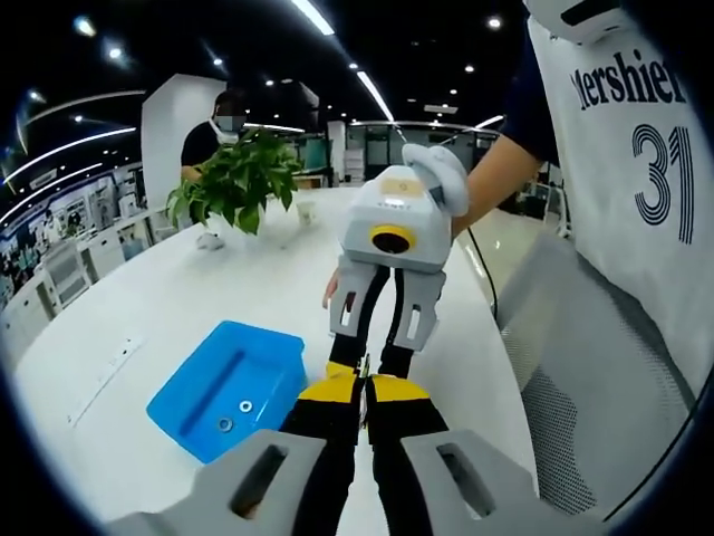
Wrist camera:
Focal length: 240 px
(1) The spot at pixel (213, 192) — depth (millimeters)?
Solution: 471
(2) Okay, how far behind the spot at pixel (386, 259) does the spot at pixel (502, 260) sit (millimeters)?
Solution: 2223
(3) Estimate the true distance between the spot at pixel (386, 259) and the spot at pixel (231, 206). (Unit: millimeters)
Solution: 487
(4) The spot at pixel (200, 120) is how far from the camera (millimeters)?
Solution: 2280
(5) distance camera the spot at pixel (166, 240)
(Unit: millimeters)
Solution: 788
